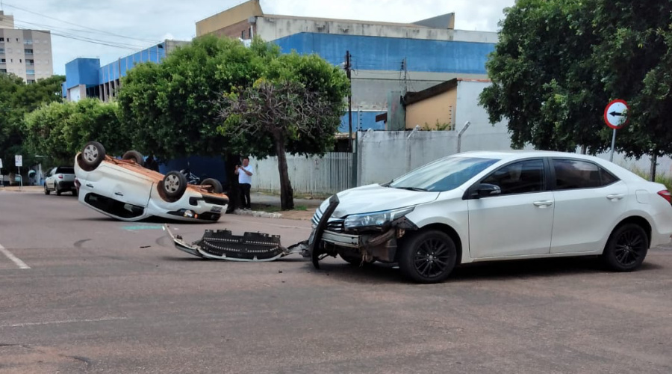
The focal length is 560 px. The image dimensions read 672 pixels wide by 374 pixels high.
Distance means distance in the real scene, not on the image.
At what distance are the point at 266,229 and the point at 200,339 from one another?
8.83 m

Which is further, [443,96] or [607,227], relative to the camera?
[443,96]

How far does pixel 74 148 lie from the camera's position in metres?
31.3

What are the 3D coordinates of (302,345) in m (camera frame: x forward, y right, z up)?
(4.62, -0.28, -1.32)

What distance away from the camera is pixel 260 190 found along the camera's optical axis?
31672 mm

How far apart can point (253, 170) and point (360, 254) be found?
26.1 meters

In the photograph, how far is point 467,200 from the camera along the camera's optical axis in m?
6.80

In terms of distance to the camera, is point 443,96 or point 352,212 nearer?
point 352,212

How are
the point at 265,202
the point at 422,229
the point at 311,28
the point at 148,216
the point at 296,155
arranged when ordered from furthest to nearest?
the point at 311,28 > the point at 296,155 > the point at 265,202 > the point at 148,216 > the point at 422,229

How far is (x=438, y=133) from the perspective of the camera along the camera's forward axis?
2273cm

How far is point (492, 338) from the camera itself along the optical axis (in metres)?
4.91

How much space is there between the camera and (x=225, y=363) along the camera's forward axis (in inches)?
165

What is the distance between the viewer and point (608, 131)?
12992mm

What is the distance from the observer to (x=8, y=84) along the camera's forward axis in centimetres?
5709

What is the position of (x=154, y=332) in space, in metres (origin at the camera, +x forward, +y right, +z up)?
(4.89, -1.60, -1.28)

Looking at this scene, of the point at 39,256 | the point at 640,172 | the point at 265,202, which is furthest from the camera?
the point at 265,202

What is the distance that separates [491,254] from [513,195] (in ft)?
2.64

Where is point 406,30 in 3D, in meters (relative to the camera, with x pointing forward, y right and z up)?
(46.66, 5.93, 13.14)

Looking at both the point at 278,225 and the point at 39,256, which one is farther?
the point at 278,225

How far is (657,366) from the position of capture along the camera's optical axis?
14.3ft

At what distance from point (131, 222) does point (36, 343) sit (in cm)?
996

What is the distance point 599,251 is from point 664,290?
96 centimetres

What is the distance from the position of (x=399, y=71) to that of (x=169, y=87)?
21.5m
